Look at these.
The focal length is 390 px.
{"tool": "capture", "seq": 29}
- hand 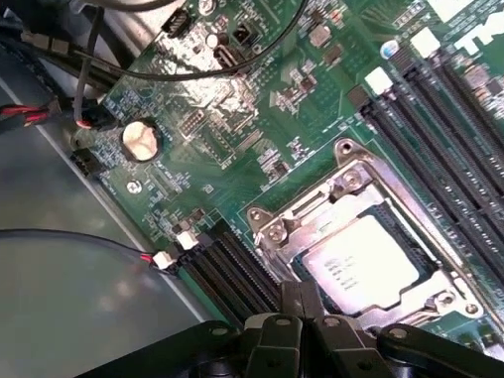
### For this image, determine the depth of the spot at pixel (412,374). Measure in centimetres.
~9.6 cm

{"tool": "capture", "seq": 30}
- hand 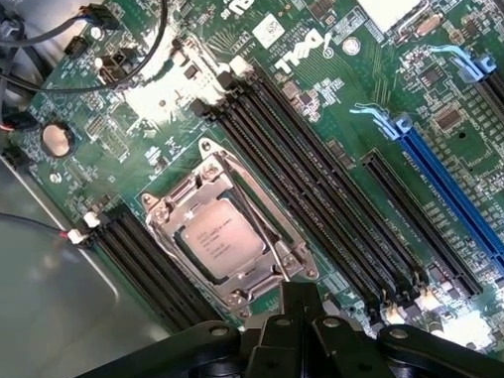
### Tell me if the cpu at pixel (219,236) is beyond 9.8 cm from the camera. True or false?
true

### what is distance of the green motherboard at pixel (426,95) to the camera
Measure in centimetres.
~18.1 cm

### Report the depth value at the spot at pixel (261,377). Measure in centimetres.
~8.1 cm

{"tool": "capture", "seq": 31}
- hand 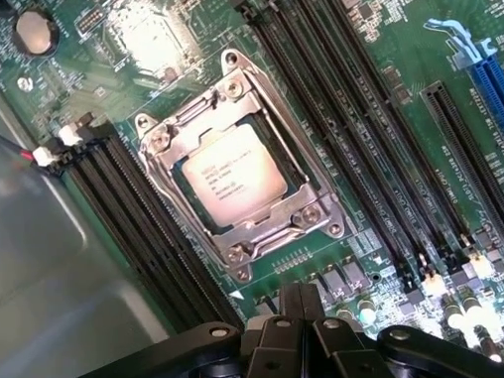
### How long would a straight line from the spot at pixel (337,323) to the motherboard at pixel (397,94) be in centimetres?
~10.6 cm

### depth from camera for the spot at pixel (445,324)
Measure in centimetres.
~19.1 cm

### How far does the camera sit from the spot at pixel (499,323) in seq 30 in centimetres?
~20.2 cm

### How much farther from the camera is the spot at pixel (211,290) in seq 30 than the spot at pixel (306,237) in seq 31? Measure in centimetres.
5.6 cm

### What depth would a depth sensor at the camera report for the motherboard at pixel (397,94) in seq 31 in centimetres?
~16.9 cm

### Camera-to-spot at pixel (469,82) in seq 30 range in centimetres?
~16.6 cm

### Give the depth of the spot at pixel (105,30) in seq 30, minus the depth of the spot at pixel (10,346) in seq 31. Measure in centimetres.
6.1 cm

